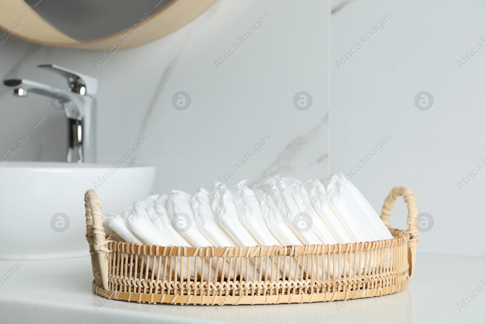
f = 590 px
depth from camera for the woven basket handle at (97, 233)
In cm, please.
72.0 cm

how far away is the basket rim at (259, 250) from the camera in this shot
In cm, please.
69.1 cm

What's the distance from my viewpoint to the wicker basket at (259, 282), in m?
0.707 m

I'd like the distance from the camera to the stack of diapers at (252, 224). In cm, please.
70.7 cm

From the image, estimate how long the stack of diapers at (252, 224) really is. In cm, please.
33.7 cm

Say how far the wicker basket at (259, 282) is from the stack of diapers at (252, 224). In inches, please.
2.8 in

